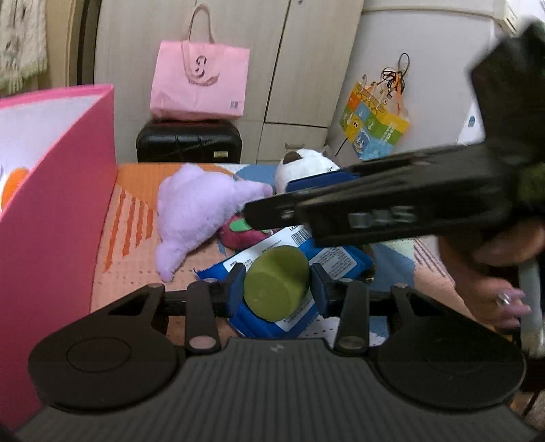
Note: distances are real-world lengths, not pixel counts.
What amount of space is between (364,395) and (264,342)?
0.030 meters

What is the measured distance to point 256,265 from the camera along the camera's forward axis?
0.139m

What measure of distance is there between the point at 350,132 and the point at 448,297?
774 mm

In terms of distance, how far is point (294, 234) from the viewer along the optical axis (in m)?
0.209

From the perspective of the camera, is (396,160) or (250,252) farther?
(250,252)

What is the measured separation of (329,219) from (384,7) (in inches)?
45.77

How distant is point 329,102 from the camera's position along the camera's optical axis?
1085mm

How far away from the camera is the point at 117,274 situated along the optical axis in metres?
0.162

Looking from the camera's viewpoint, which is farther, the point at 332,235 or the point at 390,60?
the point at 390,60

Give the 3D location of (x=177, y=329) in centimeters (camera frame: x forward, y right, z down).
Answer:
(14.3, -6.3, 7.8)

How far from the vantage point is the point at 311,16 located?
2.598 ft

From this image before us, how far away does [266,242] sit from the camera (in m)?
0.197

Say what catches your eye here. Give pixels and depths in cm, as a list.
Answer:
- open pink box (58,218): 9.7 cm
- blue-and-white package (335,262): 19.3 cm
- colourful bag (375,119): 74.1 cm
- magenta strawberry plush (244,235): 19.9 cm
- lilac plush (194,207): 18.1 cm

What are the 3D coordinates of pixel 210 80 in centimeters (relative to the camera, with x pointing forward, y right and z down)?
(72.9, -21.0, -42.0)

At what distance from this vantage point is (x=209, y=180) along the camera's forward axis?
0.197 meters

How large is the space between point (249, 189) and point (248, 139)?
910 mm

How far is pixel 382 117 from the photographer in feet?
2.335

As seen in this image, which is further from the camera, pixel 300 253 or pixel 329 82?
pixel 329 82
